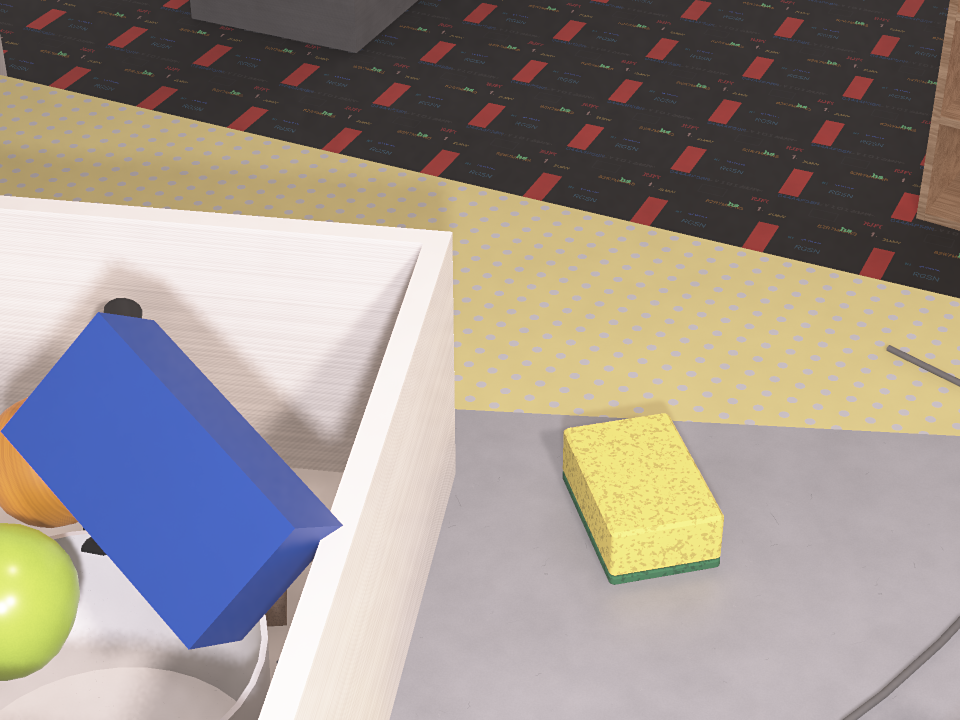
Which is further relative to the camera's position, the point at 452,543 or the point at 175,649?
the point at 452,543

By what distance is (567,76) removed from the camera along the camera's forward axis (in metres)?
2.907

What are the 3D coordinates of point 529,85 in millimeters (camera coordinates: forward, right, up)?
(2882, 77, 426)

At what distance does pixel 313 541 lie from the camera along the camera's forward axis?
2.647ft

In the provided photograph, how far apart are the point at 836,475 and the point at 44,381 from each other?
50.5cm

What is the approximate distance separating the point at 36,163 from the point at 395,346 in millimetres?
598

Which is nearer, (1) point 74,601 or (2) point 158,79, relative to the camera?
(1) point 74,601

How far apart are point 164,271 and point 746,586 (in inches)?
14.64

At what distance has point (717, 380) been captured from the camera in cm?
119.7

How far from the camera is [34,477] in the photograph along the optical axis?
0.892m

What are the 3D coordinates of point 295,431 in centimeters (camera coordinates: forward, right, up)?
(110.3, -10.9, -4.2)

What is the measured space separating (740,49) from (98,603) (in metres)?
2.211

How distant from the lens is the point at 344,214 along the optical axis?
53.82 inches

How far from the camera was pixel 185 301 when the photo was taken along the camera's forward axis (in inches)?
41.76

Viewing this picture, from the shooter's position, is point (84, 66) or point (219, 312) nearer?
point (219, 312)

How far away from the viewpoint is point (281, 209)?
137.3 cm

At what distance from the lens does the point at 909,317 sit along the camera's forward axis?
1.255 m
